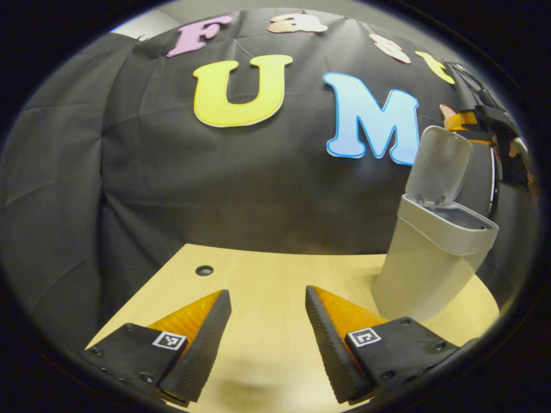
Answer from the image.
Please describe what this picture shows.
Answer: The picture shows a wide-angle view of a light wooden table with a grey, open-lidded bin on it, in front of a black cloth backdrop decorated with colourful letters, with two black and orange gripper fingers in the foreground.
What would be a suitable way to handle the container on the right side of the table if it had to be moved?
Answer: Grip it by its sides, keeping it upright.
Find the distance between the desk at 253,275 and the camera. [cm] Round it. Answer in JSON.
Answer: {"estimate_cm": 50}
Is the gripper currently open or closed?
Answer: The gripper is open.
